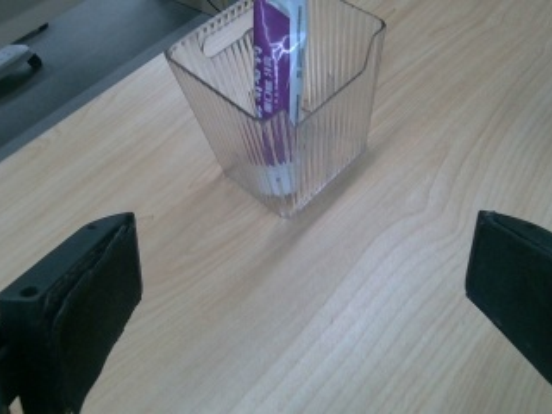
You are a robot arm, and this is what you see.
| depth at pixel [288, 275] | 259 mm |
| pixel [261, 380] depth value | 223 mm |
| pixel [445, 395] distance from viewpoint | 206 mm |
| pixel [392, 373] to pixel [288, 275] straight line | 87 mm |
